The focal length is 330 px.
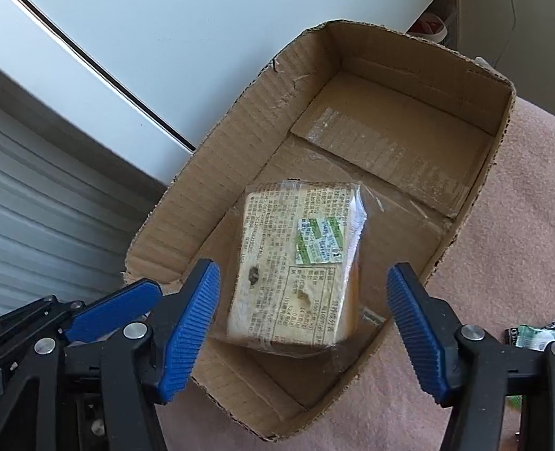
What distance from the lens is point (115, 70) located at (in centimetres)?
19.0

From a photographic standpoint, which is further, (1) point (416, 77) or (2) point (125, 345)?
(1) point (416, 77)

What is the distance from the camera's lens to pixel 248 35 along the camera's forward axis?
0.812ft

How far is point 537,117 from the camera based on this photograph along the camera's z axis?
18.5 cm

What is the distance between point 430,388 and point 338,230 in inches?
5.17

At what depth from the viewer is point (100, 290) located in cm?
46.5

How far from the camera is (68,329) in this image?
13.5cm

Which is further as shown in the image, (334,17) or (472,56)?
(472,56)

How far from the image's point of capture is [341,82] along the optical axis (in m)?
0.261

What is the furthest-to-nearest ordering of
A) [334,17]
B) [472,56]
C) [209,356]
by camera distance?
[472,56], [334,17], [209,356]

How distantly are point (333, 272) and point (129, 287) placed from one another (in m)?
0.113

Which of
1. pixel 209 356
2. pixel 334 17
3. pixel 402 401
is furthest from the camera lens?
pixel 334 17

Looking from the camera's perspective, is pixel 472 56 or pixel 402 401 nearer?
pixel 402 401

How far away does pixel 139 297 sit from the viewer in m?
0.160

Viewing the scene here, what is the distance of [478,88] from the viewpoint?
0.170 metres

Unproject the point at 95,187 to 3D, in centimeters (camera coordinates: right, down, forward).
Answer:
(-23.3, -4.1, 36.8)

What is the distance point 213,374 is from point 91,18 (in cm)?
23.9

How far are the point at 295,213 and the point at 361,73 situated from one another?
14.3cm

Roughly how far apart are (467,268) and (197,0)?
0.888 feet

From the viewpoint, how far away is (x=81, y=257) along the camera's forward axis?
411 millimetres

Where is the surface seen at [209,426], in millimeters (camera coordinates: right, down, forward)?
(-57, 163, 223)

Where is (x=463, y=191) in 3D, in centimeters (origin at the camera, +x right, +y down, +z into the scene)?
(12.6, -2.1, 19.5)

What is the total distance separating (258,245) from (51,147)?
10.76 inches
